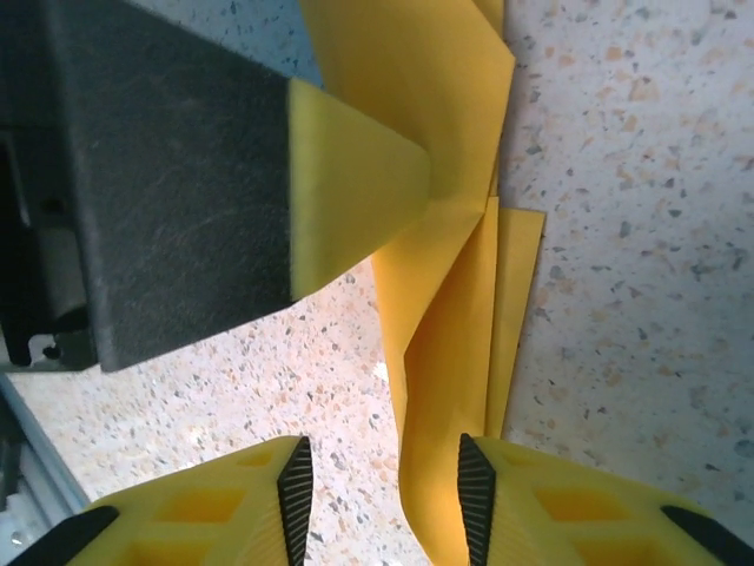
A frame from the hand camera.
Need to align with the paper at pixel column 425, row 67: what's my horizontal and vertical correction (cm)?
right: 1.0cm / up: 7.1cm
How far is the paper at pixel column 425, row 67 beyond where the jaws currently end, along the gripper axis (cm)?
5.8cm
